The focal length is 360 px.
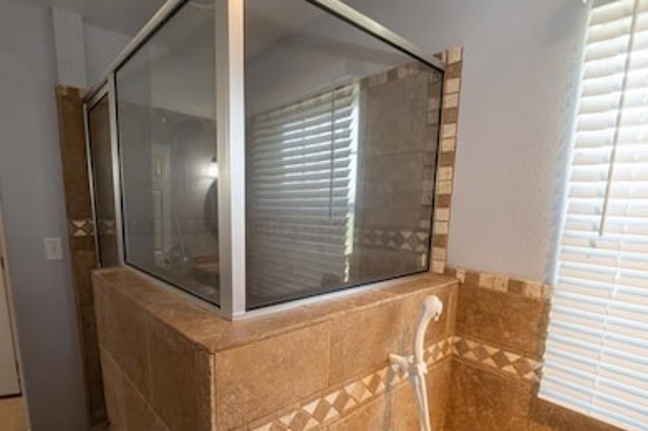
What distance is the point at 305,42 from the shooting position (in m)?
1.33

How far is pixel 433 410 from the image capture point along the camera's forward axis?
3.81 feet

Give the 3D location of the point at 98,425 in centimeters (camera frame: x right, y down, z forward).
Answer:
(-126, 118, 180)

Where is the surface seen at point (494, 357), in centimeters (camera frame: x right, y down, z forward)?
(56, 48, 112)

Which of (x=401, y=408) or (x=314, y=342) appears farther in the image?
(x=401, y=408)

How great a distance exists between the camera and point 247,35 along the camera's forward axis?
806 millimetres

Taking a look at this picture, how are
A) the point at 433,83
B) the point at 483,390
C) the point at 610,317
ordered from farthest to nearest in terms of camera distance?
1. the point at 433,83
2. the point at 483,390
3. the point at 610,317

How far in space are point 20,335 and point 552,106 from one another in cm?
238

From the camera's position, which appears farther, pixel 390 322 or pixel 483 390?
pixel 483 390

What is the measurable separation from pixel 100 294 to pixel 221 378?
2.73 feet

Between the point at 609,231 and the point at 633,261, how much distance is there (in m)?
0.09

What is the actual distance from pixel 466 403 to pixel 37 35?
241 cm

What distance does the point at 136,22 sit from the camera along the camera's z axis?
194 cm

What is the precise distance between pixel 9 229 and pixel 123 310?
113 cm

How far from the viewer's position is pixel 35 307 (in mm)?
1686

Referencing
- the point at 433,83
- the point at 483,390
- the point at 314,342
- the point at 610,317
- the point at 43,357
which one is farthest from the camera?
the point at 43,357

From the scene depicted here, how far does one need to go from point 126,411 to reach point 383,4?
1.76 m

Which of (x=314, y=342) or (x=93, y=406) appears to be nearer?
(x=314, y=342)

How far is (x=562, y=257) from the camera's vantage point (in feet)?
3.31

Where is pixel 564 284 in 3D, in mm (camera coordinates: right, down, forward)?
(672, 207, 999)

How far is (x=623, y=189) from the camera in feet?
3.02

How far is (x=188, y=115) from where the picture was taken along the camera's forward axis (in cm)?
110

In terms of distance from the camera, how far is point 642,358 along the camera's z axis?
0.86 m
